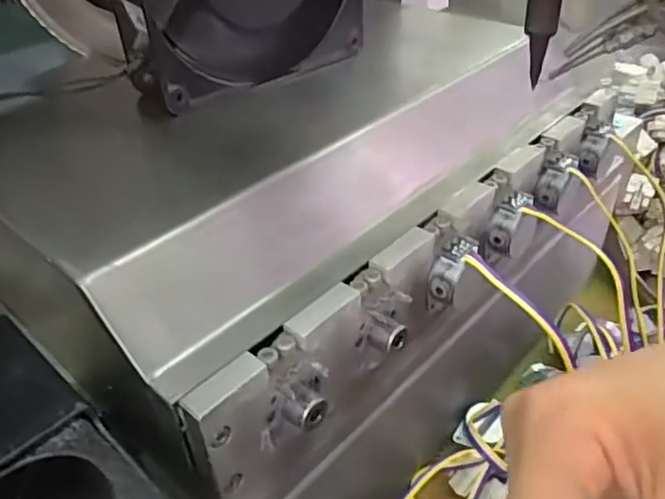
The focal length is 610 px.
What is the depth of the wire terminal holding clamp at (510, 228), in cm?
27.3
